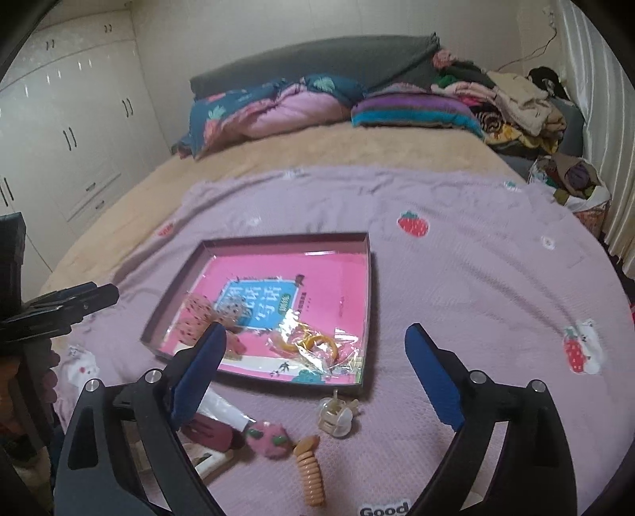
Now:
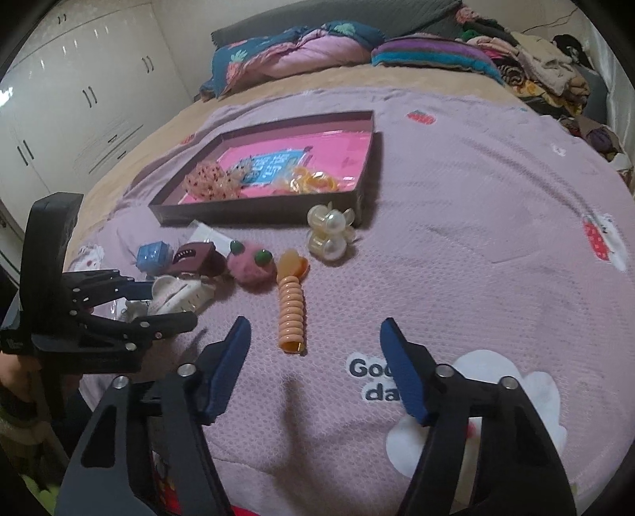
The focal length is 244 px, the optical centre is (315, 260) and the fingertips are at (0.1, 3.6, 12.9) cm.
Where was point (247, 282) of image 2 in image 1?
[268, 456]
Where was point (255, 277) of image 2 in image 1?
[275, 454]
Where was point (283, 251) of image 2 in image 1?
[298, 432]
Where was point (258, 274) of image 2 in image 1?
[278, 452]
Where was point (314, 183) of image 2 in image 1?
[315, 349]
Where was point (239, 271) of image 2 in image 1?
[260, 450]
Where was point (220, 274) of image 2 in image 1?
[241, 448]
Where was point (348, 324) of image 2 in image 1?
[357, 485]
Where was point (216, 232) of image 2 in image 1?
[226, 402]
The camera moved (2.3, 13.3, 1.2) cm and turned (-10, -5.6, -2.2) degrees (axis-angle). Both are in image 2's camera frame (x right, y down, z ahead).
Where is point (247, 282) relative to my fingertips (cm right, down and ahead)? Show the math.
In image 1: (268, 456)
Lens distortion: too large to triangulate
Depth ~ 19.5 cm
Right of the camera ~ -5.6 cm
Down from the camera ~ 1.7 cm
From the fingertips = (right, down, depth) - fingertips = (-5.6, 1.7, 19.5) - (0.1, 3.6, 12.9) = (-5.7, -1.9, 6.6) cm
Would closing now pinch that exact spot? no
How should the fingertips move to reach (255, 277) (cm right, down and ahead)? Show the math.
In image 1: (275, 454)
Lens distortion: too large to triangulate
Depth ~ 19.2 cm
Right of the camera = (x - centre x) * depth / focal length = (255 - 315) * 19.2 / 244 = -4.7 cm
Down from the camera = (y - centre y) * depth / focal length = (277 - 260) * 19.2 / 244 = 1.3 cm
From the fingertips = (right, down, depth) - fingertips = (-4.7, 1.3, 19.2) - (0.1, 3.6, 12.9) = (-4.8, -2.3, 6.3) cm
Would closing now pinch that exact spot? no
